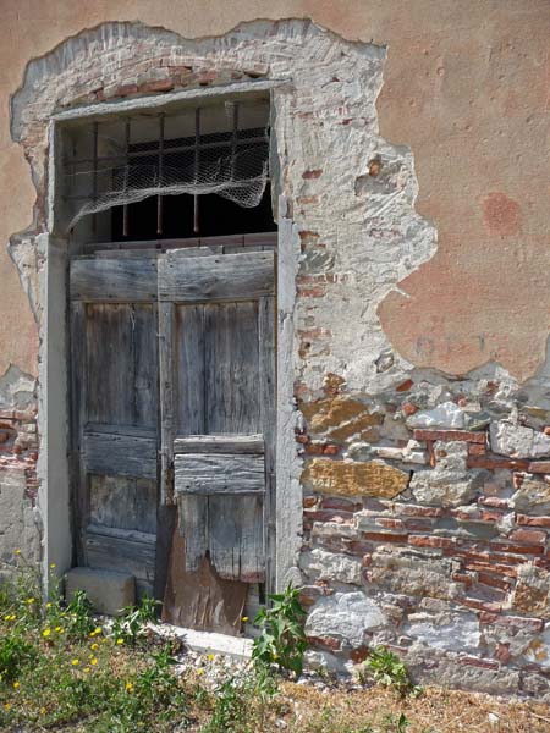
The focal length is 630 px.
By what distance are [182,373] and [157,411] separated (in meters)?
0.28

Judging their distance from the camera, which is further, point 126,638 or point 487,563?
point 126,638

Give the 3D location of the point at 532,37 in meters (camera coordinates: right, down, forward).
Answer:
(1.12, -1.43, 2.74)

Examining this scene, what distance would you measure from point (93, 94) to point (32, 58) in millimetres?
486

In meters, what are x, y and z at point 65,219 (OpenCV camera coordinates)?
(-1.24, -0.87, 3.72)

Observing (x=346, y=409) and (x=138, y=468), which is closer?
(x=346, y=409)

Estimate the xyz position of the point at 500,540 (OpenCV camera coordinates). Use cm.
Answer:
(102, 78, 284)

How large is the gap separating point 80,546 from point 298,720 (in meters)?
1.76

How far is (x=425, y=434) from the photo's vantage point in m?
2.94

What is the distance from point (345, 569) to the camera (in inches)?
122

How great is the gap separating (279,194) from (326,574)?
191 cm

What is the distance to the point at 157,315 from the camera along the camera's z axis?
3.62 metres

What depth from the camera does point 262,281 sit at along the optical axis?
11.0ft

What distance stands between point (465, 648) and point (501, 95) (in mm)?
2504

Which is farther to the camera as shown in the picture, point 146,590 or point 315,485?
point 146,590

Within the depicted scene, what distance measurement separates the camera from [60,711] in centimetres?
283

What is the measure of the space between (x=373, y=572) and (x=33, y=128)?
3.12m

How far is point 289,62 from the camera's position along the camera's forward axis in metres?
3.12

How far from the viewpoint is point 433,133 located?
289cm

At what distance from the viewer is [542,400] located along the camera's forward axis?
9.04 ft

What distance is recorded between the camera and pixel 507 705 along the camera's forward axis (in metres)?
2.79
